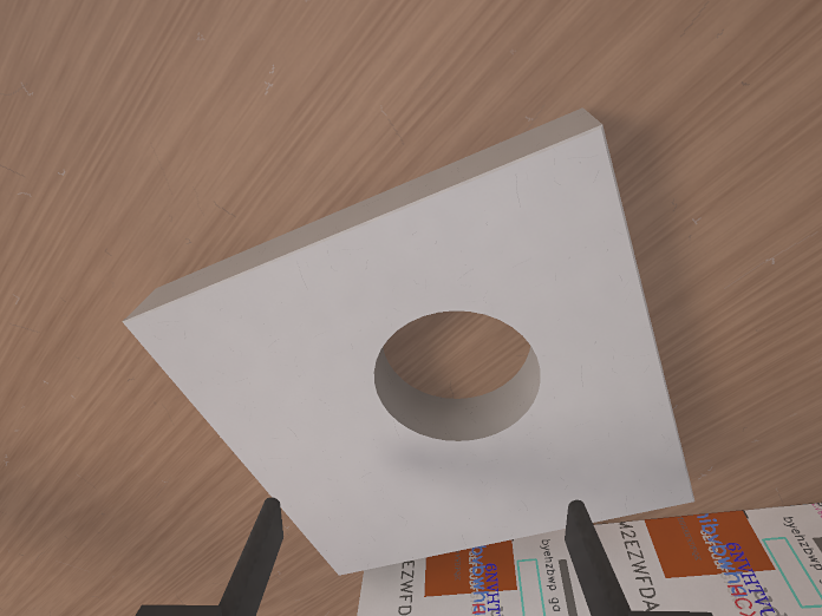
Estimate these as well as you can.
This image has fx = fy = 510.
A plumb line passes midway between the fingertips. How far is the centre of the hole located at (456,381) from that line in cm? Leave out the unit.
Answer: 2.3
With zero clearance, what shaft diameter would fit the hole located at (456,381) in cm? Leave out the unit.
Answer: 4.3
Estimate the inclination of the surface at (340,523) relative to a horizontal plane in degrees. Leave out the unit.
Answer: 0
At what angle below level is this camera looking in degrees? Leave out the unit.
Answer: 59
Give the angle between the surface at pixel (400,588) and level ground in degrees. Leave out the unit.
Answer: 90
